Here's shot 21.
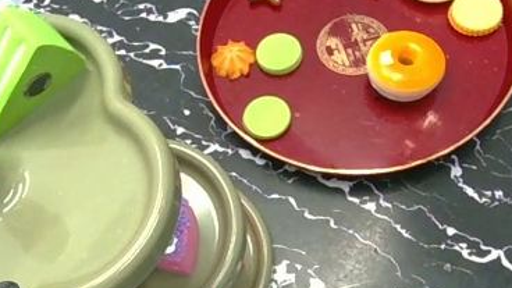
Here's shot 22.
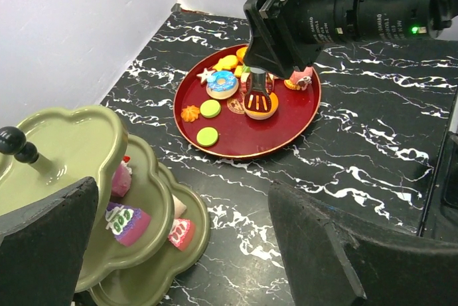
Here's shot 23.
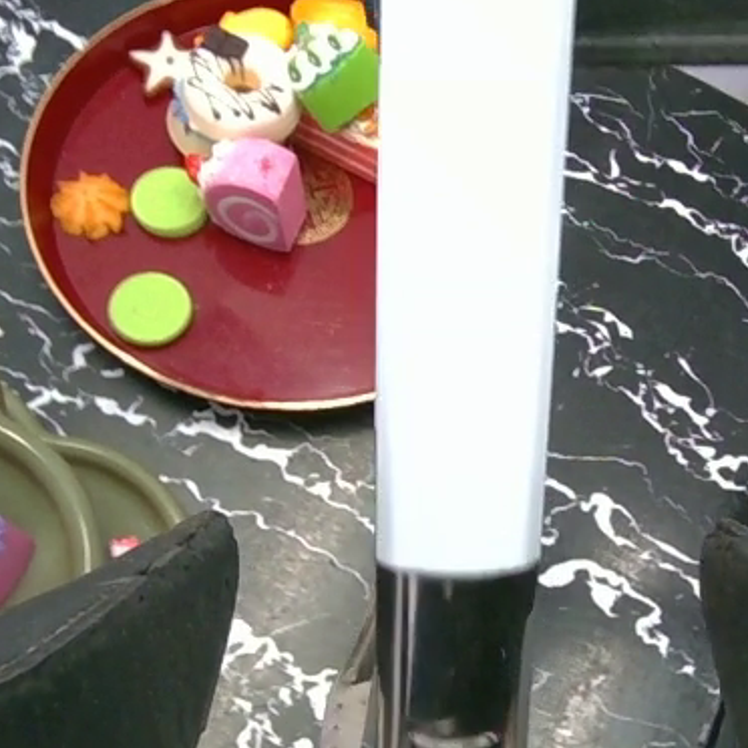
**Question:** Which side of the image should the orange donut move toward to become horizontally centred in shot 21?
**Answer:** left

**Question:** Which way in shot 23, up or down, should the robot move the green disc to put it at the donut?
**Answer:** up

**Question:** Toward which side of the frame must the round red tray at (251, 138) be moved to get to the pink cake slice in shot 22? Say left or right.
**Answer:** left

